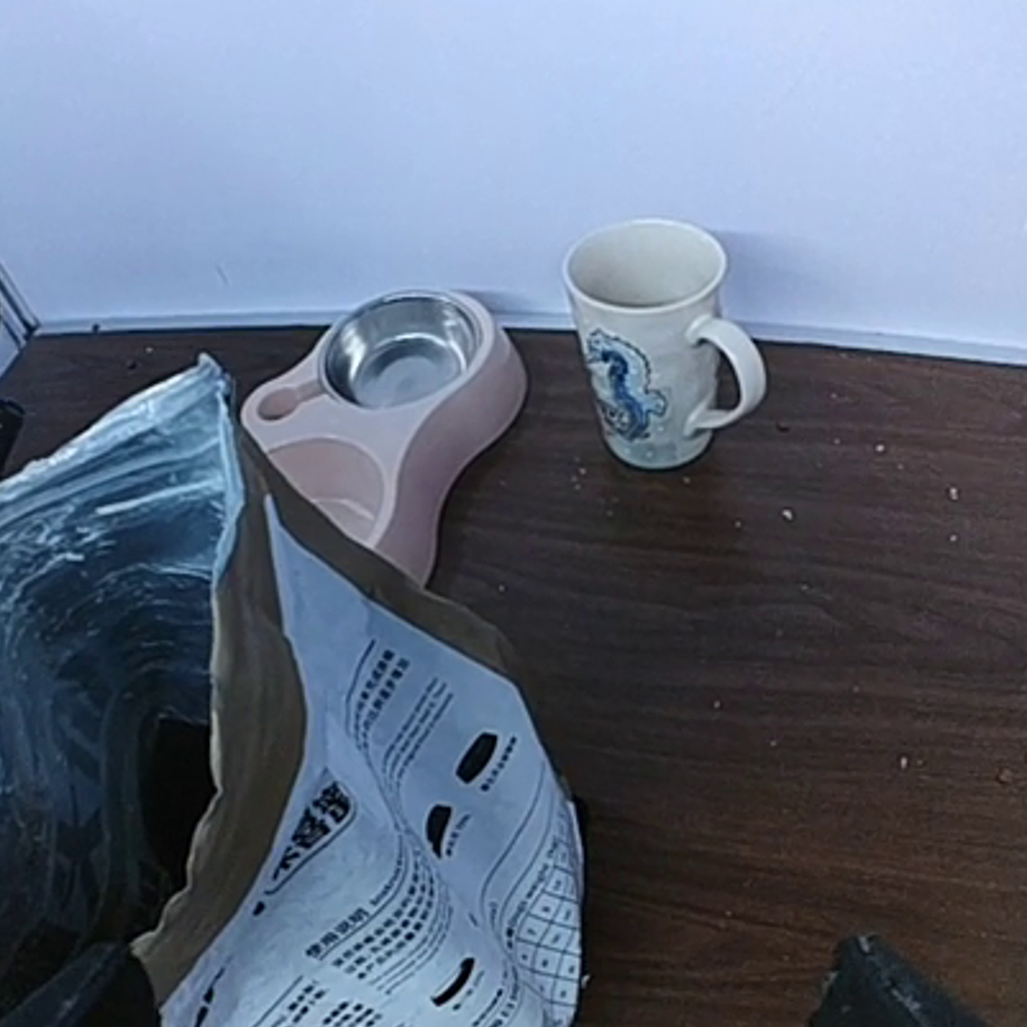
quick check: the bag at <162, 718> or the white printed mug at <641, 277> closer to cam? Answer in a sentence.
Measured from the camera, the closer of the bag at <162, 718> and the white printed mug at <641, 277> is the bag.

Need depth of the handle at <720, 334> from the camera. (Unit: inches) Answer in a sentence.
From where the picture was taken, the handle at <720, 334> is about 17.4 in away.

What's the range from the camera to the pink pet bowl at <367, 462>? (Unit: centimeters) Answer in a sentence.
The z-distance from the camera to the pink pet bowl at <367, 462> is 55.0 cm.

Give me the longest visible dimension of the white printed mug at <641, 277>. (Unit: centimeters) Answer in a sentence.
The physical length of the white printed mug at <641, 277> comes to roughly 15.2 cm.

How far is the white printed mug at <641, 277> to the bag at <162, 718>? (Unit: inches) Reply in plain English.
Straight-line distance, the white printed mug at <641, 277> to the bag at <162, 718>: 14.7 in.

